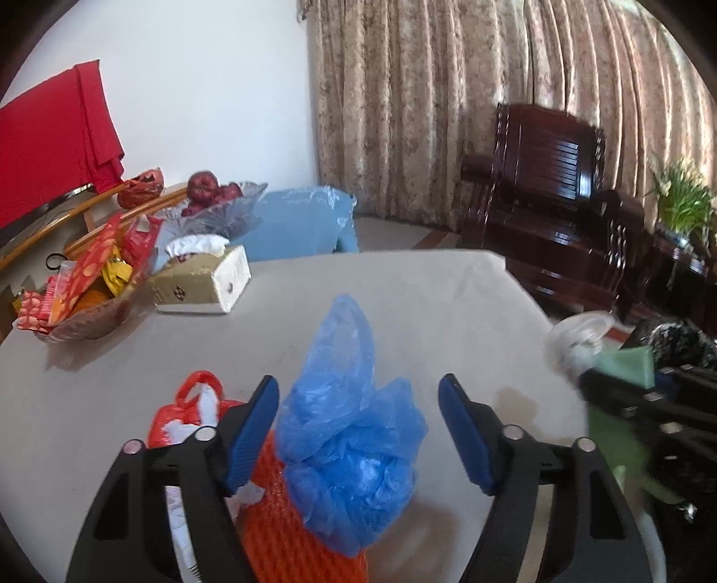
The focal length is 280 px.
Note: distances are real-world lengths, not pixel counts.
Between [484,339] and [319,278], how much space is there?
0.21m

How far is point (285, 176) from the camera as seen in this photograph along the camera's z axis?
2.03 m

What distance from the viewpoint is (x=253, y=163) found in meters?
1.73

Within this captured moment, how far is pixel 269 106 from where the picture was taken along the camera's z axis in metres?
1.61

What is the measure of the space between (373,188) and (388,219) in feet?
0.91

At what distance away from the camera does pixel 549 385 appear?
0.19m

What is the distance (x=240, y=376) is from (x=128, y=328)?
0.729 ft

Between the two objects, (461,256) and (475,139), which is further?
(475,139)

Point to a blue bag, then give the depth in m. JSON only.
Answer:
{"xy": [350, 431], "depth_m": 0.108}

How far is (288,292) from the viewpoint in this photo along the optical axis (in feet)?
1.08

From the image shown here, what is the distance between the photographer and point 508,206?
1.22 m

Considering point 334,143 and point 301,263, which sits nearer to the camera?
point 301,263

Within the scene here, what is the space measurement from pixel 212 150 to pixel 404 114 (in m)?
1.33

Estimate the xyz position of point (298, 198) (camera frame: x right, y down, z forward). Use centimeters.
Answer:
(-17.8, -31.3, 75.0)

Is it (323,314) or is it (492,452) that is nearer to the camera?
(492,452)

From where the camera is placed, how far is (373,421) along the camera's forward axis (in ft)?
0.35

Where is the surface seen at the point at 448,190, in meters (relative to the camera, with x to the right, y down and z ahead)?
(0.620, -0.796, 1.716)

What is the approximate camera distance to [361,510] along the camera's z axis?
9.2cm
